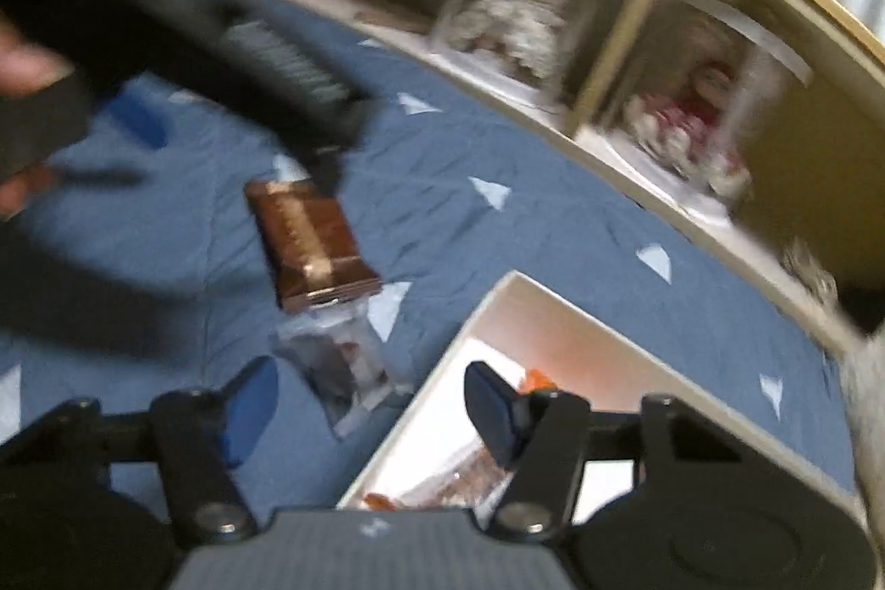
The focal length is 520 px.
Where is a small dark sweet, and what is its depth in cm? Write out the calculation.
Position in the image: (310, 245)
Endpoints: (265, 251), (348, 226)
Apparent span = √((348 - 265)² + (251 - 226)²) = 87 px
Physical span ≈ 4.9 cm
Distance = focal length × physical span / apparent span = 520 × 4.9 / 87 = 29.3 cm
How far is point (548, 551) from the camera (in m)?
0.050
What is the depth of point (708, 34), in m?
0.458
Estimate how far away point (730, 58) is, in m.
0.448
